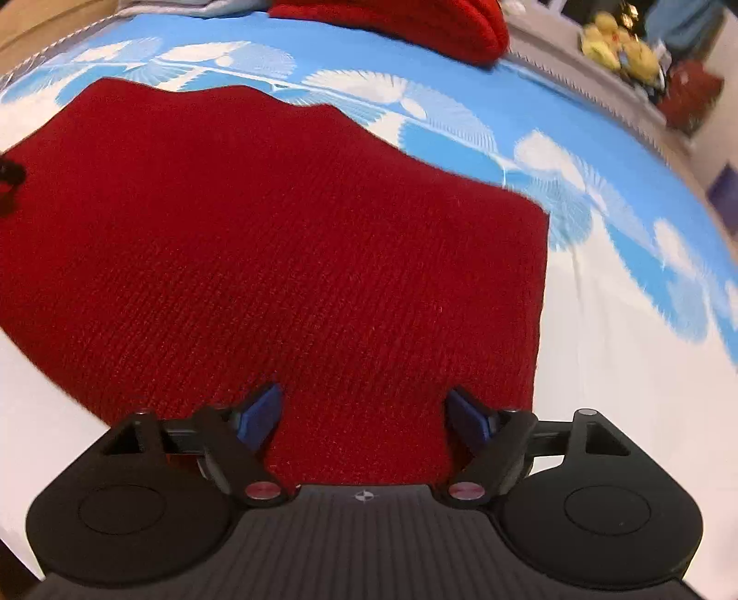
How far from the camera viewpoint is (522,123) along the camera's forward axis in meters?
0.459

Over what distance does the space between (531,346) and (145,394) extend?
0.637 feet

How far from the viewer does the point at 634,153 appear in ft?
2.055

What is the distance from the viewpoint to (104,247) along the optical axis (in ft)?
0.504

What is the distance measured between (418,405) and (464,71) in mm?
692

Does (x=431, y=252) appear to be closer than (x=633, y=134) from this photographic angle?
Yes

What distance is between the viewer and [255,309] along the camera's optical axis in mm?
157

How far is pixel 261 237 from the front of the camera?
0.182 metres

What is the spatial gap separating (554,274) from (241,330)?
25.7cm

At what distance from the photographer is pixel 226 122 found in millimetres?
245

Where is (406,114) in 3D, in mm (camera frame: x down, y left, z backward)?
(-239, -50, -373)

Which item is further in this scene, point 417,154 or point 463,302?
point 417,154

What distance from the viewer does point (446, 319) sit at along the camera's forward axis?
17.2 cm

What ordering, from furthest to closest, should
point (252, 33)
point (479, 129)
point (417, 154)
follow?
1. point (252, 33)
2. point (479, 129)
3. point (417, 154)

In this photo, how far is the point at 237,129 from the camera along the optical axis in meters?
0.243

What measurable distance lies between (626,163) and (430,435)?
77.2cm

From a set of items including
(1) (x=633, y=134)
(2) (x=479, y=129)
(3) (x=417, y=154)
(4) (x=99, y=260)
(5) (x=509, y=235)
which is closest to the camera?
(4) (x=99, y=260)

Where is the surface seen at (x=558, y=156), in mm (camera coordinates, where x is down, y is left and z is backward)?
(-232, -291, -425)

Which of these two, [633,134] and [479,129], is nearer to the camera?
[479,129]

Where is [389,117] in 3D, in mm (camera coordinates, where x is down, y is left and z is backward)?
(-223, -27, -357)

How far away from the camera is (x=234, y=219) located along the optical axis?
18.6 cm

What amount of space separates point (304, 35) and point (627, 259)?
667 mm

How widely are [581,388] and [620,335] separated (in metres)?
0.092
